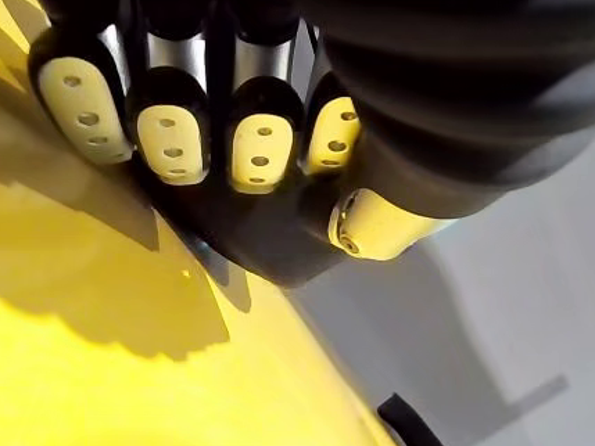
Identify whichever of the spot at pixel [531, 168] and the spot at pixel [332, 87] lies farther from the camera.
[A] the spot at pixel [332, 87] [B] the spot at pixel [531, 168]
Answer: A
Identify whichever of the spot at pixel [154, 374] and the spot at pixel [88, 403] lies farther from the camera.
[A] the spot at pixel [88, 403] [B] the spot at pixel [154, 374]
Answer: B
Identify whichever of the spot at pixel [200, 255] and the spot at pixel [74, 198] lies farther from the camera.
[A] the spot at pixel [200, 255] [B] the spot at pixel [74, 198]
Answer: A
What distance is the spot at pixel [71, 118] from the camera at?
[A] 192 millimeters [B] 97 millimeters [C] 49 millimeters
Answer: B
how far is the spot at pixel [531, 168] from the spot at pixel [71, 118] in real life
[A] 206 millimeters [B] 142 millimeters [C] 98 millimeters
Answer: C
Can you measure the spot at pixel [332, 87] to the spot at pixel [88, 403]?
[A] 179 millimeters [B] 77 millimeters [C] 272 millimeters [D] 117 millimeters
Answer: B
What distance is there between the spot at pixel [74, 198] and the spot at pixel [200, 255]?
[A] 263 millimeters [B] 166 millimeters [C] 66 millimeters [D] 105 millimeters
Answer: C
